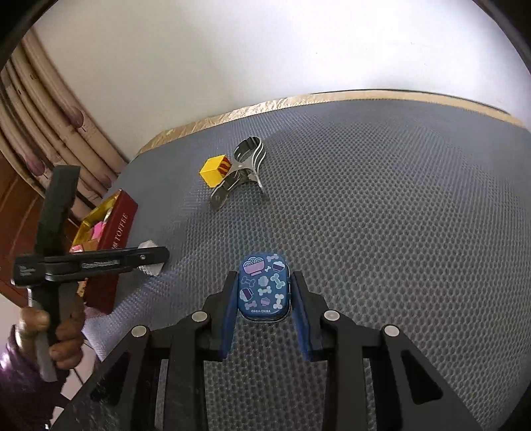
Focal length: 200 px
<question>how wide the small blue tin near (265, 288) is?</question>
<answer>1.2in</answer>
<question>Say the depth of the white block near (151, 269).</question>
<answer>8.8in</answer>
